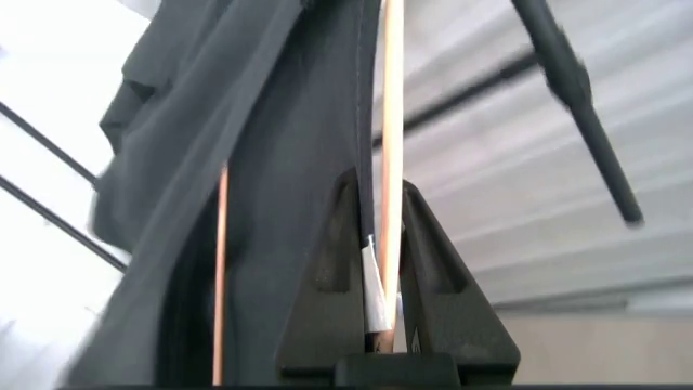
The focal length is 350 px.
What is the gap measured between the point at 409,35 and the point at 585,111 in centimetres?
57.6

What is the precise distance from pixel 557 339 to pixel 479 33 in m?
0.974

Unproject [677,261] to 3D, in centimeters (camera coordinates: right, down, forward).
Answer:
(106.0, 21.6, 109.7)

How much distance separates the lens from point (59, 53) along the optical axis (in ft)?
3.321

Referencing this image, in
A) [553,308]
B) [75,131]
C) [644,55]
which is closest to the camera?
[644,55]

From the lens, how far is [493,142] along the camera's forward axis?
1.048 m

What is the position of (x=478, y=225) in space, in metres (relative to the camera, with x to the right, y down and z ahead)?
(0.488, 0.116, 1.279)

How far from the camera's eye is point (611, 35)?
78.1 centimetres

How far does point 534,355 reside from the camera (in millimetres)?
1111

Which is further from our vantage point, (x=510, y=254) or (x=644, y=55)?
(x=510, y=254)

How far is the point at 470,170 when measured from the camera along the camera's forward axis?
3.733ft

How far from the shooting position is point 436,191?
48.71 inches

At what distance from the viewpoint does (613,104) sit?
87.4 centimetres

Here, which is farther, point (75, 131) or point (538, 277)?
point (538, 277)

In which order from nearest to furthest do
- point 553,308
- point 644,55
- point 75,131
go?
point 644,55 → point 75,131 → point 553,308

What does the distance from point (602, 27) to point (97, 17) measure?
4.753 ft

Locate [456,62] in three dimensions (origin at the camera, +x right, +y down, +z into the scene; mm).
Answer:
(300, -356, 938)

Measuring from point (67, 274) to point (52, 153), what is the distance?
33.1 centimetres

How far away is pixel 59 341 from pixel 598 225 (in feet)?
5.116

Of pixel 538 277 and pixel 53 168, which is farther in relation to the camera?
pixel 538 277

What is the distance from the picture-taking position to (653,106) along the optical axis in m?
0.851

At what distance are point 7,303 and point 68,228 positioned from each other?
207mm

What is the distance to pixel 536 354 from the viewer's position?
1.110 meters
